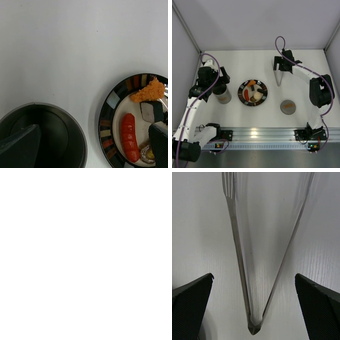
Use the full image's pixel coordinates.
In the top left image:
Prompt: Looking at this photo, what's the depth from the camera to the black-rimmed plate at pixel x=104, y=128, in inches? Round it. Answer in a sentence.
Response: Measured from the camera, the black-rimmed plate at pixel x=104, y=128 is 14 in away.

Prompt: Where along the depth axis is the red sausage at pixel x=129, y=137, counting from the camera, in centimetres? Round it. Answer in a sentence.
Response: In camera coordinates, the red sausage at pixel x=129, y=137 has a depth of 36 cm.

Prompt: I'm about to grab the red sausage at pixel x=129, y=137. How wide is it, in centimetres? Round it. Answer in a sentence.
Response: Edge to edge, the red sausage at pixel x=129, y=137 spans 3 cm.

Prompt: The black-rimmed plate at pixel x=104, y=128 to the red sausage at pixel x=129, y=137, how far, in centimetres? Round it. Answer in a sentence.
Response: The distance from the black-rimmed plate at pixel x=104, y=128 to the red sausage at pixel x=129, y=137 is 5 cm.

